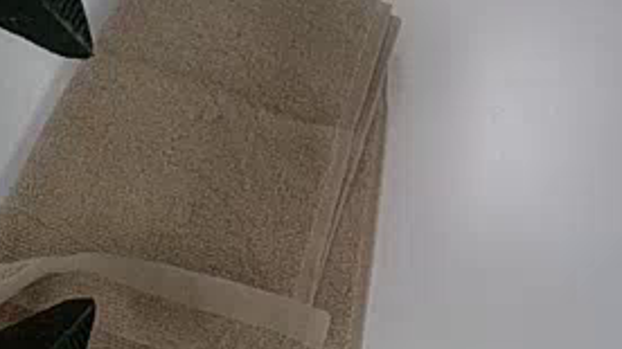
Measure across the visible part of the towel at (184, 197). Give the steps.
Physical size: about 20.0 cm
Edges: (18, 178), (374, 219)
Apparent size = sqrt((374 - 18)^2 + (219 - 178)^2) = 358 px
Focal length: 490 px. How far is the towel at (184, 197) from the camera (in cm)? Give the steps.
Distance from the camera = focal length * physical size / apparent size = 490 * 20.0 / 358 = 27.4 cm
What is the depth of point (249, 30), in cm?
32.4
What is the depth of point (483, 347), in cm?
28.7
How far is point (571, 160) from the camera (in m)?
0.352
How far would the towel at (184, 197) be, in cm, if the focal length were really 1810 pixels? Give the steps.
Distance from the camera = focal length * physical size / apparent size = 1810 * 20.0 / 358 = 101.1 cm
